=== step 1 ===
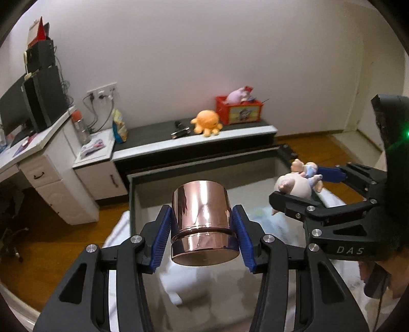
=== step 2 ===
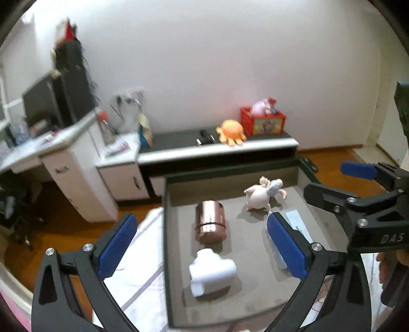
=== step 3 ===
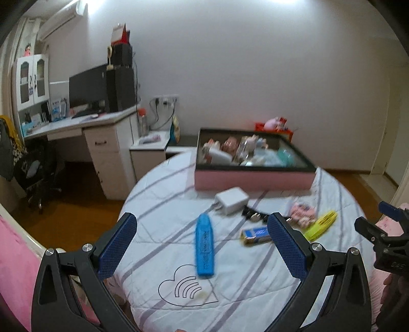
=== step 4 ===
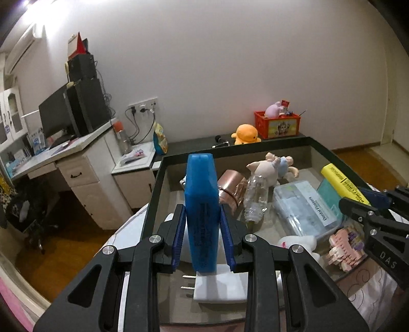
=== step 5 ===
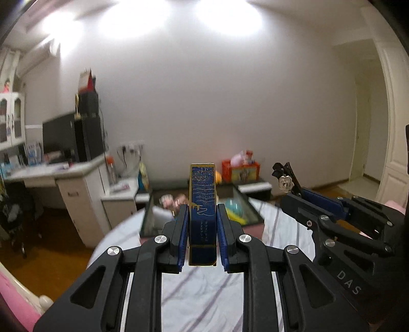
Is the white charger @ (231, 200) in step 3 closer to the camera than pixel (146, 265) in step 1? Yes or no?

no

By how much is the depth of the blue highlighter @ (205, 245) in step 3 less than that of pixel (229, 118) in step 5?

124.5 cm

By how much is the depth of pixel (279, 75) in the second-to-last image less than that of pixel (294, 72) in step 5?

38.4 cm

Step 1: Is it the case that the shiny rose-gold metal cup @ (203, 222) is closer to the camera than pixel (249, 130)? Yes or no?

yes

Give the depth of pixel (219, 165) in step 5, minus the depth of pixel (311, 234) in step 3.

136.4 cm

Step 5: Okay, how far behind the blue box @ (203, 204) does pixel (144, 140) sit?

125.3 cm

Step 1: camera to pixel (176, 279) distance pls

13.1 cm

